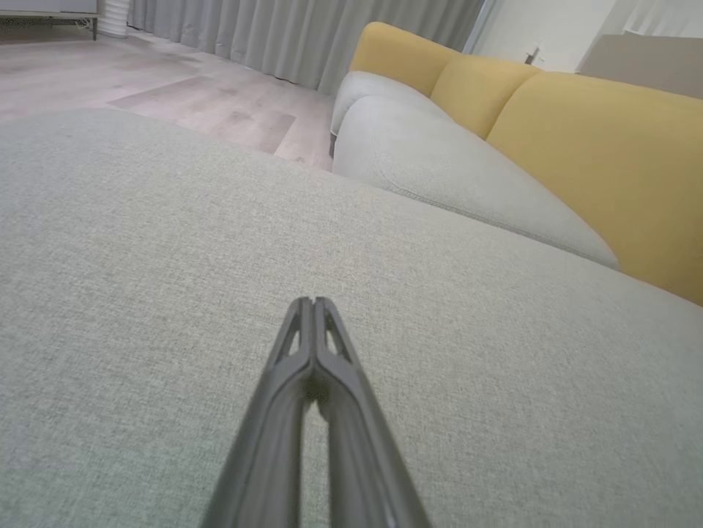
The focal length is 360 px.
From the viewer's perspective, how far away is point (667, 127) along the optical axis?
856 mm

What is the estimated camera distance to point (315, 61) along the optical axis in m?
3.417

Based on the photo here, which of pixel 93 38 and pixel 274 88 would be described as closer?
pixel 93 38

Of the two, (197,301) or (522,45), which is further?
(522,45)

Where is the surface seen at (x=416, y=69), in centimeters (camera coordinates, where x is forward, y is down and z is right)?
(268.4, -139.8, 46.0)

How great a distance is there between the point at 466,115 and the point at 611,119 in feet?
3.301

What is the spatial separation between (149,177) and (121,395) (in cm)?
20.2

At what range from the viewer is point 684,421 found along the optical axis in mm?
266

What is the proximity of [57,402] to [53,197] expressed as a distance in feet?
0.520

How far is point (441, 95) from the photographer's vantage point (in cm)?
248.6

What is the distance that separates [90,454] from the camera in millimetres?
121

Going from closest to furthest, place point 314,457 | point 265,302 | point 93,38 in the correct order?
point 314,457, point 265,302, point 93,38

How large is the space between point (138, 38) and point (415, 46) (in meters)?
2.272

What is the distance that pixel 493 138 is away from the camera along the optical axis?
163.2cm

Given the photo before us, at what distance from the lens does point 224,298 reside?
0.200 meters

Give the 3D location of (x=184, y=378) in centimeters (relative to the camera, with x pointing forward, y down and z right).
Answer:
(15.6, 5.3, -7.7)

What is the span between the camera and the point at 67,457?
117 millimetres

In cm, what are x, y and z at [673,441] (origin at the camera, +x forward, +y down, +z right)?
(24.5, 11.7, 21.3)

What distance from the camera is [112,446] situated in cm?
12.6

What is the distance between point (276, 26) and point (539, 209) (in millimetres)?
3379

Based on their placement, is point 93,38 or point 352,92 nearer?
point 352,92

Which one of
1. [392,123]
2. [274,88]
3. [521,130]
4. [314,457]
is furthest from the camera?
[274,88]

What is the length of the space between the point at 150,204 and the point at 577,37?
2278mm
